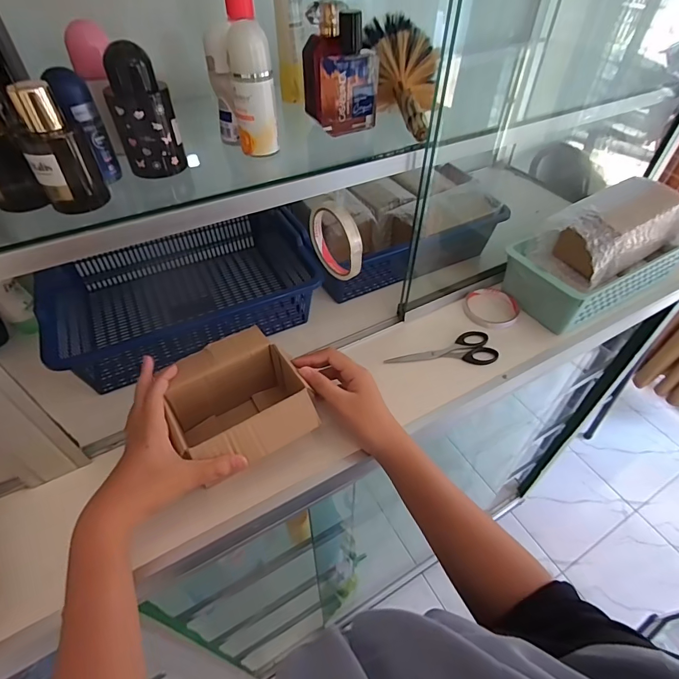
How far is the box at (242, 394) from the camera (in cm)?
45.4
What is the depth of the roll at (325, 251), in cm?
47.8
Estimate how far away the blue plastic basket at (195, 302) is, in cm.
61.5
